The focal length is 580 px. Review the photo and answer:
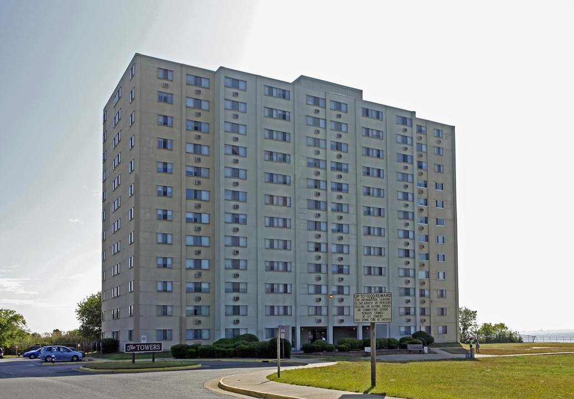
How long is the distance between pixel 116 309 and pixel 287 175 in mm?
26810

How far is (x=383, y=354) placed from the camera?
58.7 metres

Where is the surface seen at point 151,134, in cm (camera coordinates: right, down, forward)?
(-1551, -739, 6619)

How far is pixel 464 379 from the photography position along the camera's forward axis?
2536 centimetres

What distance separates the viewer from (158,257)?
2534 inches

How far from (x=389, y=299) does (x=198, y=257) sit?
47076 millimetres

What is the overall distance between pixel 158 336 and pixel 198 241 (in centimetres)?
1148

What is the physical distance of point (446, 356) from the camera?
55.9m

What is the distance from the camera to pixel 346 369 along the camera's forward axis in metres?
31.8

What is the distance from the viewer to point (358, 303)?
76.2 feet

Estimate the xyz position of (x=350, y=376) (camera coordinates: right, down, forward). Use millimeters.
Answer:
(2955, 8174, 26688)

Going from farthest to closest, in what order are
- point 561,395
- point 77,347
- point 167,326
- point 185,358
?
point 77,347 → point 167,326 → point 185,358 → point 561,395

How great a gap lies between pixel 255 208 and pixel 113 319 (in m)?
21.9

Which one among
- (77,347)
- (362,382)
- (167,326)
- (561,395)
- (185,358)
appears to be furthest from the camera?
(77,347)

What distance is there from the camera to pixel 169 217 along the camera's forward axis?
6569cm

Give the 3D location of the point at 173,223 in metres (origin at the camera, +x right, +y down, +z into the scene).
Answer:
(-12.94, 2.74, 65.69)

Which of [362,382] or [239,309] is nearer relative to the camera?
[362,382]

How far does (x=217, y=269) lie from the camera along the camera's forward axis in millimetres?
67312

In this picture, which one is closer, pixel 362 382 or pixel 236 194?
pixel 362 382

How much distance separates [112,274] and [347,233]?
31.0 meters

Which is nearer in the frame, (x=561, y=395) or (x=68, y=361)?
(x=561, y=395)

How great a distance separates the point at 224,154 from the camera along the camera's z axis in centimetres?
6994

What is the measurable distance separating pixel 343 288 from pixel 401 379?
51106 mm
